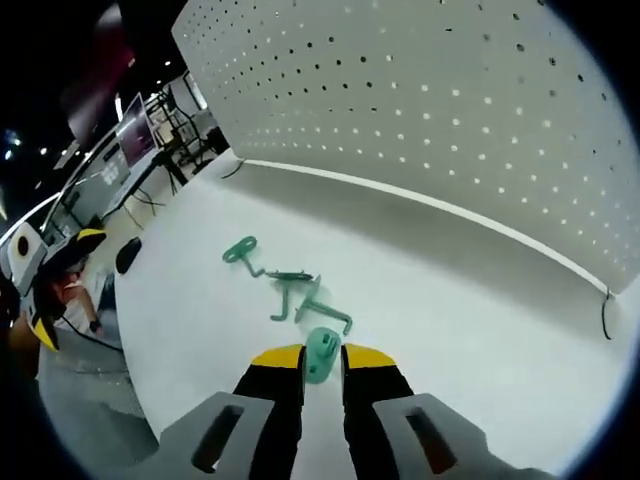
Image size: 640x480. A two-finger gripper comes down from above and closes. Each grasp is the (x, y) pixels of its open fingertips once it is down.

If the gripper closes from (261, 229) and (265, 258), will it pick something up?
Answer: No

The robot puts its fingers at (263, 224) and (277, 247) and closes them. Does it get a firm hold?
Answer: No

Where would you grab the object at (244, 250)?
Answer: [[217, 274], [269, 232]]

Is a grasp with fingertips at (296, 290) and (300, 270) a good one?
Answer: Yes

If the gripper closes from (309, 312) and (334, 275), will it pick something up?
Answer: No

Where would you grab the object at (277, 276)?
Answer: [[287, 292], [293, 267]]

